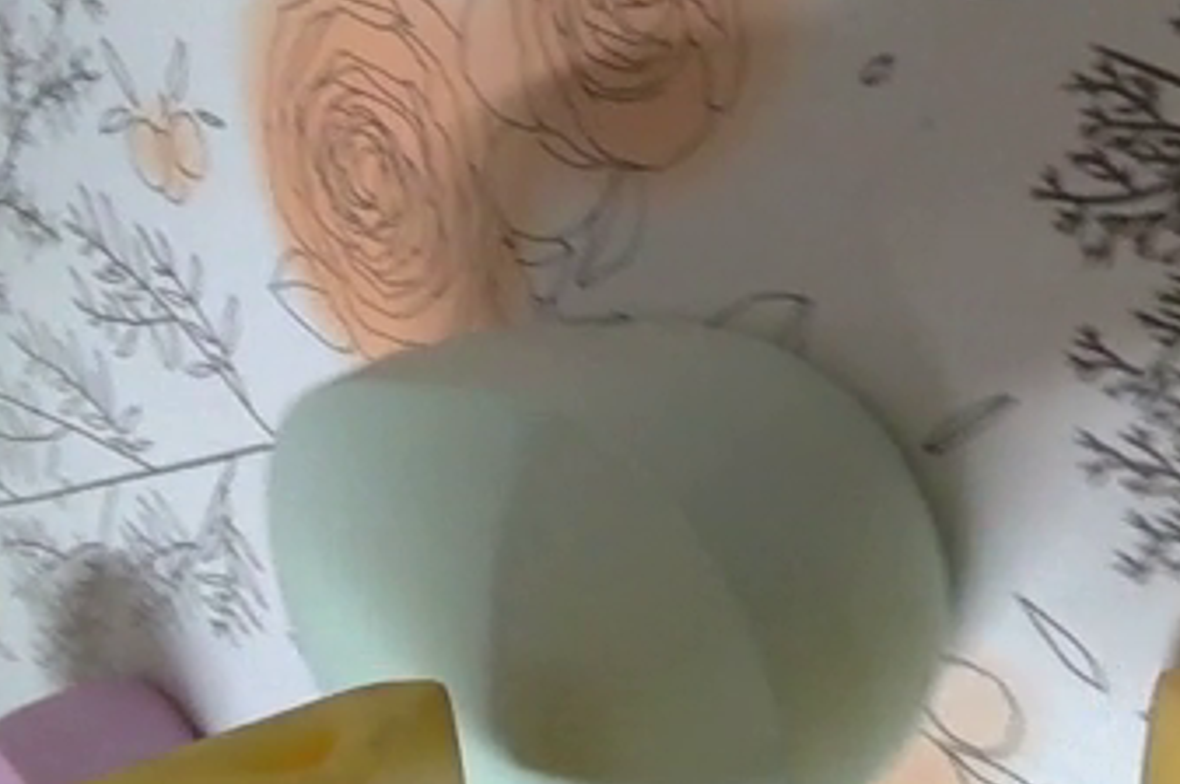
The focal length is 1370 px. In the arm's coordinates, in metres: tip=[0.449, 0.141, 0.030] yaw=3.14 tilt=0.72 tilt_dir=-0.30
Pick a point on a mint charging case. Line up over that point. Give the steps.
Mint charging case: pixel (607, 607)
Spot straight below the gripper: (808, 740)
Gap right in the image ≈ -0.008 m
Gap up in the image ≈ 0.011 m
Image right, in the arm's axes = (cos(yaw), sin(yaw)) = (cos(3.14), sin(3.14)) = (-1.000, 0.002)
Image up, in the arm's axes = (-sin(yaw), cos(yaw)) = (-0.002, -1.000)
Move = gap right * image right + gap up * image up = -0.008 * (-1.000, 0.002) + 0.011 * (-0.002, -1.000) = (0.008, -0.011) m
Target = tip + move = (0.449, 0.141) + (0.008, -0.011) = (0.457, 0.130) m
Distance to move = sqrt(0.008^2 + (-0.011)^2) = 0.014 m
Lined up before the move (within 0.02 m)? 0.014 < 0.02, so yes
